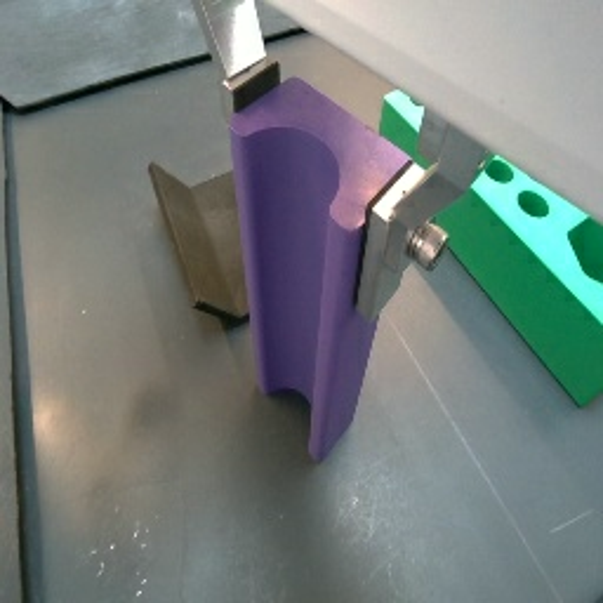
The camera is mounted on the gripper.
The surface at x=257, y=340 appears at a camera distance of twenty-two centimetres.
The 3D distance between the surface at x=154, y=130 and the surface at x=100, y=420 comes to twenty-four centimetres.
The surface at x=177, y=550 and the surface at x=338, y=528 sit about nine centimetres from each other.
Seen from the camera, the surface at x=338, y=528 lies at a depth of twenty-one centimetres.
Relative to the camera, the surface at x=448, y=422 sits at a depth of twenty-four centimetres.
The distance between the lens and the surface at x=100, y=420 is twenty-four centimetres.
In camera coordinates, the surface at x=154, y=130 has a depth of thirty-eight centimetres.
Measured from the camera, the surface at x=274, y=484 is twenty-two centimetres away.
